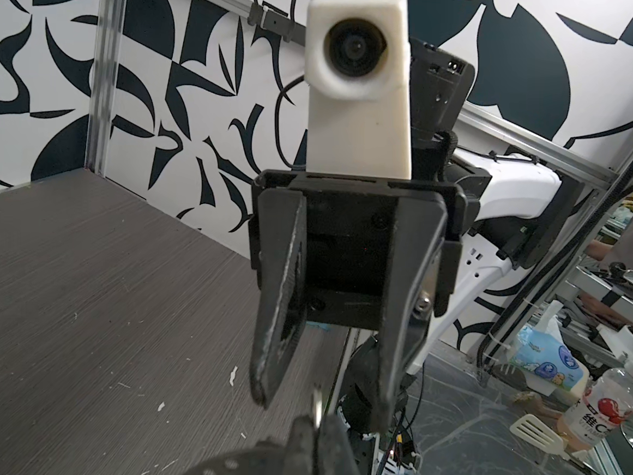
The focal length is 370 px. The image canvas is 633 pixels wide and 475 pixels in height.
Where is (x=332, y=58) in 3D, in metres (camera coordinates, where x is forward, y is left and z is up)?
(0.122, -0.005, 0.057)

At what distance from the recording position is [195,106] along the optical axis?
2.649 feet

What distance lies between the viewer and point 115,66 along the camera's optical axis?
81.8 cm

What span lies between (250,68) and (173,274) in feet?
1.364

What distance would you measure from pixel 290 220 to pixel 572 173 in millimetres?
678

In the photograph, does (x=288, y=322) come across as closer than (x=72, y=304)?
Yes

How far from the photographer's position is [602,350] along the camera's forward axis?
3.569ft

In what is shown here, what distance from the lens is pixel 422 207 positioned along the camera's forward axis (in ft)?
0.485

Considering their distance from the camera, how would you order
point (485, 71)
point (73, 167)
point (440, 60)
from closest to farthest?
point (440, 60)
point (485, 71)
point (73, 167)

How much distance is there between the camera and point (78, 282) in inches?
23.35

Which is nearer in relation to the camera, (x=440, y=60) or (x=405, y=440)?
(x=440, y=60)

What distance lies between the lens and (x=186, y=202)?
0.901m

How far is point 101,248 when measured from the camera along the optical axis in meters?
0.677

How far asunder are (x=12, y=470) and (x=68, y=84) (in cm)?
68.8

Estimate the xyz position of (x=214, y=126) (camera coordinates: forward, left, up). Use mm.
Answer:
(812, 228, 233)

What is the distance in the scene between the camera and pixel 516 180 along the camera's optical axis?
0.355 metres

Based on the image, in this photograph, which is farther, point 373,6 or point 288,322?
point 288,322

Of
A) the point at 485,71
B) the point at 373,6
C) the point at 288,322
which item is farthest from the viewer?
the point at 485,71

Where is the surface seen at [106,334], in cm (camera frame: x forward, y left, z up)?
(54.0, 31.2, -13.3)

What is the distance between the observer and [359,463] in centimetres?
51.2

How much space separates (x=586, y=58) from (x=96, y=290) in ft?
2.878

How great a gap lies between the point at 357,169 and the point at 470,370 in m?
0.760

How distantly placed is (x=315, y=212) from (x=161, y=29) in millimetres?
797
